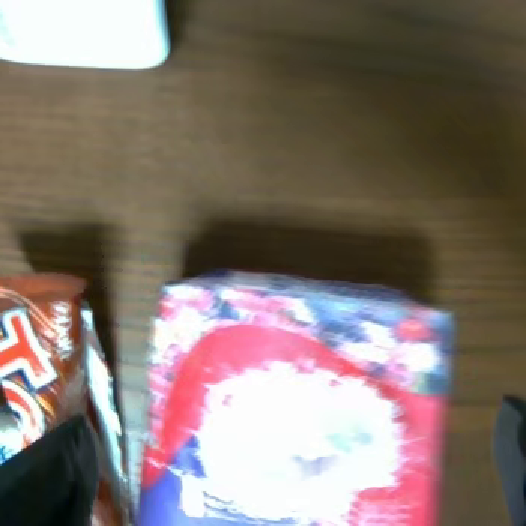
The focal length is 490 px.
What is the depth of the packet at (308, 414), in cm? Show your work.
Physical size ~ 12.4 cm
Endpoints: (150, 403), (442, 425)
Size in the image = sqrt((442 - 150)**2 + (425 - 403)**2) = 293 px
Depth = focal length * physical size / size in the image = 490 * 12.4 / 293 = 20.7 cm
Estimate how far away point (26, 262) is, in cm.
23.7
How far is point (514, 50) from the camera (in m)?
0.261
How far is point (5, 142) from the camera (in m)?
0.232
